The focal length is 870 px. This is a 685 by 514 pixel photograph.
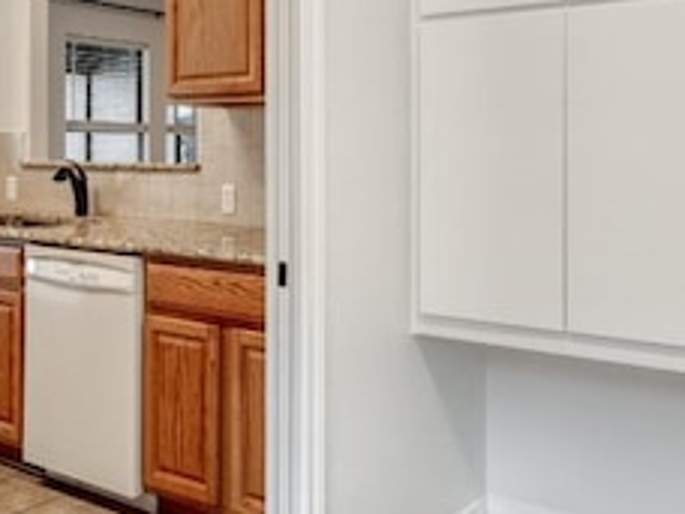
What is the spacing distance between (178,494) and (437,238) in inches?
48.5

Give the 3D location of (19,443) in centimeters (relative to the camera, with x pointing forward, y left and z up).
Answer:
(353, 121, -68)

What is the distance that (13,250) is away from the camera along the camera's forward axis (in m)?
3.44

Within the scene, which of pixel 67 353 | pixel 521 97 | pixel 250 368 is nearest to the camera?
pixel 521 97

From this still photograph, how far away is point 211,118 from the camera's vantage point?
11.7 ft

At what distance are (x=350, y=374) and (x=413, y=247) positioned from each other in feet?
1.36

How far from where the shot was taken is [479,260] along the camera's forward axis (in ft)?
7.89

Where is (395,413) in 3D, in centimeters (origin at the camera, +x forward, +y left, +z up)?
(252, -16, -43)

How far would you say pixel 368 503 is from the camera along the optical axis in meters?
2.45

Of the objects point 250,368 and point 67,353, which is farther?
point 67,353

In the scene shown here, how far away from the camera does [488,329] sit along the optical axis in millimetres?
2434

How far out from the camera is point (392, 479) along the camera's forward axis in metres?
2.53

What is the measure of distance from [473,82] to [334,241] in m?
0.60

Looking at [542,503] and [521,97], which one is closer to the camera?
[521,97]

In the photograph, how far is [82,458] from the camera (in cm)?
324

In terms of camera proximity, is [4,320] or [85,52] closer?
[4,320]

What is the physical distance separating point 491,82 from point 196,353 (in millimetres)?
1269

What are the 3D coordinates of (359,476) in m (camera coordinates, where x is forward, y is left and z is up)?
(2.40, -0.06, -0.57)

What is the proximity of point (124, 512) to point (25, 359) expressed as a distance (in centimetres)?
69

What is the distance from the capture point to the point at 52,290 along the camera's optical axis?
3249mm

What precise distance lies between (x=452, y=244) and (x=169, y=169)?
68.1 inches

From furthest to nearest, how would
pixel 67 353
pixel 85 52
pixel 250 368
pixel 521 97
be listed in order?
1. pixel 85 52
2. pixel 67 353
3. pixel 250 368
4. pixel 521 97

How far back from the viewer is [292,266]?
7.20ft
